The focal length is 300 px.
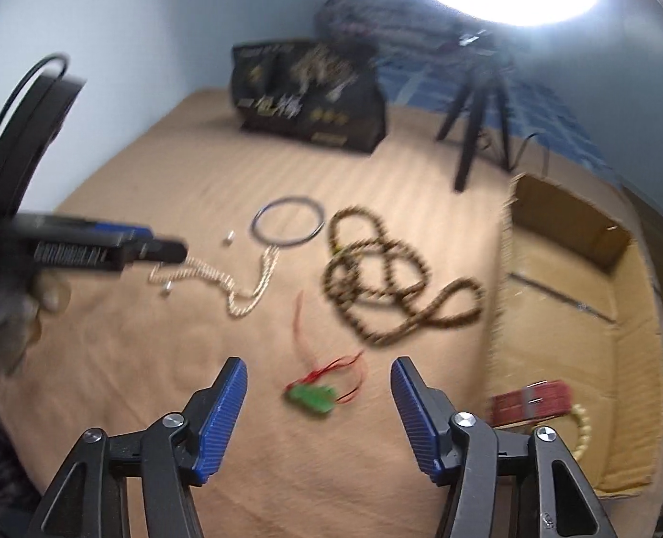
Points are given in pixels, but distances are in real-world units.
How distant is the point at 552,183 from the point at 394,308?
0.685 ft

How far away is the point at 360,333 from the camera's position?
0.209 meters

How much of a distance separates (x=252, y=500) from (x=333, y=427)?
73 mm

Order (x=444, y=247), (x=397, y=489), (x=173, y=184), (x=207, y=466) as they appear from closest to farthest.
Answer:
(x=207, y=466)
(x=397, y=489)
(x=444, y=247)
(x=173, y=184)

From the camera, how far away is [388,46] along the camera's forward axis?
83.6 centimetres

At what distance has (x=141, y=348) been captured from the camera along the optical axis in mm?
203

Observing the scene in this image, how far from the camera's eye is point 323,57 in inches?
11.74

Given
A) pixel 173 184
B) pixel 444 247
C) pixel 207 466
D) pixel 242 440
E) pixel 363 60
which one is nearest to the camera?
pixel 207 466

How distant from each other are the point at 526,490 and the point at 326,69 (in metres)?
0.409

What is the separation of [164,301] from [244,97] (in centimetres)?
33.0

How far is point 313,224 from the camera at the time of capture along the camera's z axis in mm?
281

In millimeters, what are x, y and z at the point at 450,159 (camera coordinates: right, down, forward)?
(165, -153, 364)

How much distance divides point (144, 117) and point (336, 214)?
20.75 inches

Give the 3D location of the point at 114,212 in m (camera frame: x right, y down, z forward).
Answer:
(-0.298, -0.084, 0.320)

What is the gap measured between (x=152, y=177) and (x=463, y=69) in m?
1.036

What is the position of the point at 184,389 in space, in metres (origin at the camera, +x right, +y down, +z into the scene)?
(-0.107, 0.087, 0.183)

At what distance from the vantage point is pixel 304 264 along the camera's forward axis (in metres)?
0.250

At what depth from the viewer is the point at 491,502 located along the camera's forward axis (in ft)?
0.136

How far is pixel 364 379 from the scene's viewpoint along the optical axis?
0.617ft

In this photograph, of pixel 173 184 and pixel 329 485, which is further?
pixel 173 184

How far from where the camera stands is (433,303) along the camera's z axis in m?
0.216

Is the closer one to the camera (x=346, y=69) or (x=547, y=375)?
(x=547, y=375)

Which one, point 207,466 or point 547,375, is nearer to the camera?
point 207,466
